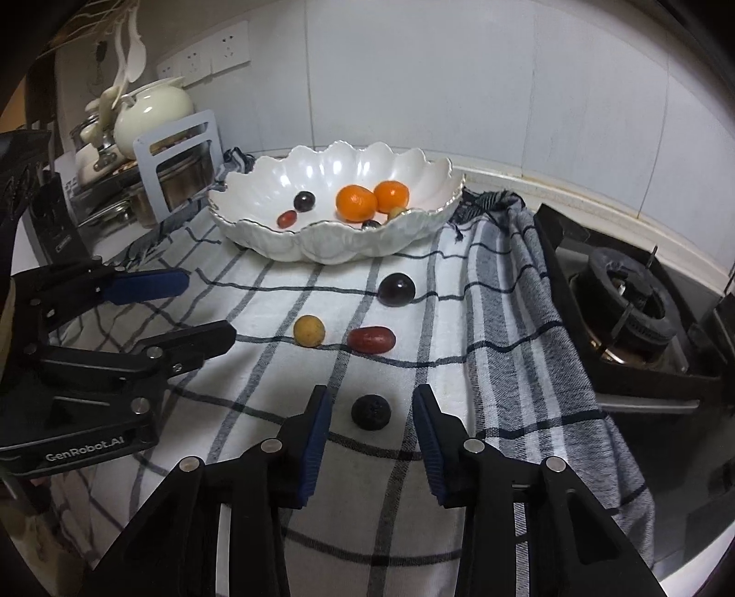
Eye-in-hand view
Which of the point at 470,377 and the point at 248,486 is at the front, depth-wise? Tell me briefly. Pretty sure it's the point at 248,486.
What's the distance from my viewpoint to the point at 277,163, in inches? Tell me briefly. 13.8in or so.
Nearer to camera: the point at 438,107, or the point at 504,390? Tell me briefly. Should be the point at 504,390.
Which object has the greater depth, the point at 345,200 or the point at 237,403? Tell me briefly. The point at 345,200 is further away.
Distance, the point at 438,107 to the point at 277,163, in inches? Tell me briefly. Just about 9.8in.
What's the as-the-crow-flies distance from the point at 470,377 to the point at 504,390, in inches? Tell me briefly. Around 1.0in, point to point.
